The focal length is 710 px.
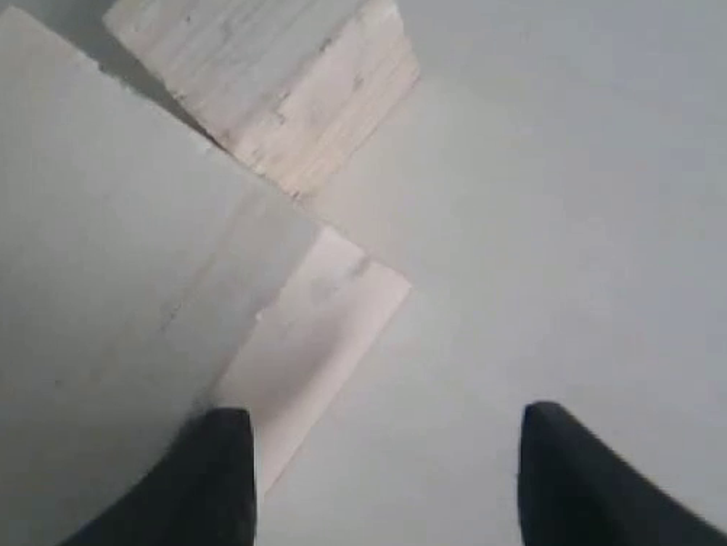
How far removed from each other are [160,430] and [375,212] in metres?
0.099

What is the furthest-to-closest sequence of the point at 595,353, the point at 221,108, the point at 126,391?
1. the point at 595,353
2. the point at 221,108
3. the point at 126,391

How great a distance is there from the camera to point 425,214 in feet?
0.654

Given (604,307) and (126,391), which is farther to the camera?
(604,307)

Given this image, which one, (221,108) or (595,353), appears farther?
(595,353)

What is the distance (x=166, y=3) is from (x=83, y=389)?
0.090 metres

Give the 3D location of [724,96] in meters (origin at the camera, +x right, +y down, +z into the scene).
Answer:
(0.093, -0.045, 0.183)

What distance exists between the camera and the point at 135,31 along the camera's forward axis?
165mm

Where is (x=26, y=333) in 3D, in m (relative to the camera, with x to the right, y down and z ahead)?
(-0.061, 0.011, 0.131)

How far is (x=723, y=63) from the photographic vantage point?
0.605ft

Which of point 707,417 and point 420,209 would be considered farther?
point 420,209

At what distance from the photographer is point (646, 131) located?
18.7 cm

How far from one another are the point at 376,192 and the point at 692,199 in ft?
0.274

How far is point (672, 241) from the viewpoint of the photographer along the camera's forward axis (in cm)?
18.2

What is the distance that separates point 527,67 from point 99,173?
12.1cm

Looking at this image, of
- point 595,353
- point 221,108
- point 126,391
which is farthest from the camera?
point 595,353

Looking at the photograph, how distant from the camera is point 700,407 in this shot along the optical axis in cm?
17.5

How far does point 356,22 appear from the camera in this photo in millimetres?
156

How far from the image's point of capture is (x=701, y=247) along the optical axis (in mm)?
180

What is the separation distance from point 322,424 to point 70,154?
0.099 m

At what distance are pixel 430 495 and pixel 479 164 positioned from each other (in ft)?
0.295

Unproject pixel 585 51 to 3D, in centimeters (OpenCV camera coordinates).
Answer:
(6.1, -6.0, 19.4)

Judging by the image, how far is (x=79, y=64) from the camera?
0.138 m
